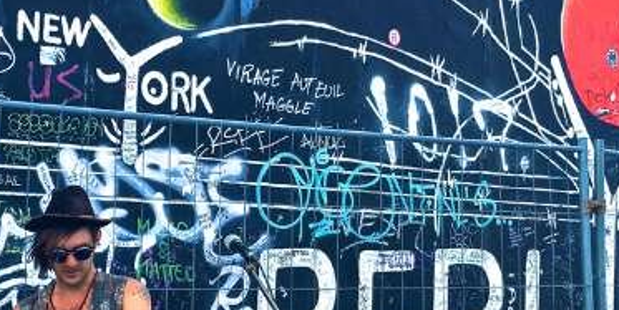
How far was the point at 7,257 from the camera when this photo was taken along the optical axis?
569 centimetres

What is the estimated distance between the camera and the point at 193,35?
22.6ft

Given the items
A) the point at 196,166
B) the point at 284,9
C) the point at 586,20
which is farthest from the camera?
the point at 586,20

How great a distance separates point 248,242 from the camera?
21.3 ft

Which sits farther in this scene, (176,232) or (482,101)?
(482,101)

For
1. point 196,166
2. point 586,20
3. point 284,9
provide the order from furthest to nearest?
point 586,20
point 284,9
point 196,166

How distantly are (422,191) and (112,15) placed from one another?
7.77 ft

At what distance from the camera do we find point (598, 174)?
6.42 metres

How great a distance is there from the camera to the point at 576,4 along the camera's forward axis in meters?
9.35

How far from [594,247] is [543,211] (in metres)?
1.79

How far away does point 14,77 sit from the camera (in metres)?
6.02

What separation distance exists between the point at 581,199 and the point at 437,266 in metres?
0.99

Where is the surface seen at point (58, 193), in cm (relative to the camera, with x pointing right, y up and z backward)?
(-76, -12, -424)

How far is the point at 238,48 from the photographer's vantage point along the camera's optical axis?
23.2 ft

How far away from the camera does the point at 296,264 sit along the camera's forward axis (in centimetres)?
677

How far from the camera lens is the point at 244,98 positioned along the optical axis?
7.11 meters

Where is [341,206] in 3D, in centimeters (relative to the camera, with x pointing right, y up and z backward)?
(16, -26, -723)

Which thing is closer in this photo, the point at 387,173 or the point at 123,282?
the point at 123,282

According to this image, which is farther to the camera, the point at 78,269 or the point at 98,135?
the point at 98,135

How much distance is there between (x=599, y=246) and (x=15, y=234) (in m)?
2.59

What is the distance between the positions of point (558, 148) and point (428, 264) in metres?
1.24

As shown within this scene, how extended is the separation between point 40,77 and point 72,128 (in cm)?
27

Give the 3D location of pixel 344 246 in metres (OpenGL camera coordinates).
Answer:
(0.17, -0.46, -7.07)
